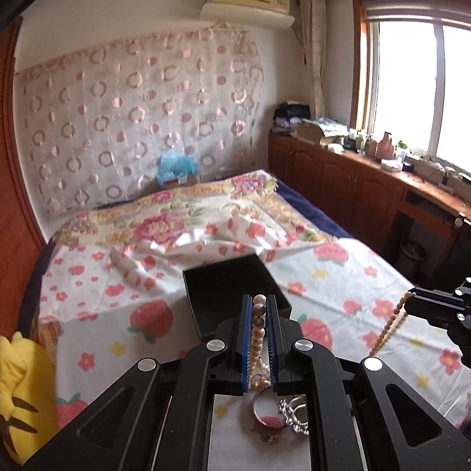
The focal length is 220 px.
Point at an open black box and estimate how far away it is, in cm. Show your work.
Pixel: (223, 286)
Edge pixels: (190, 306), (276, 282)
Size in pixels = √((276 − 190)² + (306 − 282)²) = 89 px
True size ≈ 13.7 cm
Distance from the camera = focal length × true size ÷ size in pixels = 220 × 13.7 ÷ 89 = 33.9 cm
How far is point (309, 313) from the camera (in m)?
0.34
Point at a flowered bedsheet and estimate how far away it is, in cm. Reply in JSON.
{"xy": [332, 286], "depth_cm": 38.6}
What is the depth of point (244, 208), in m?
1.18
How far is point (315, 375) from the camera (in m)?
0.06
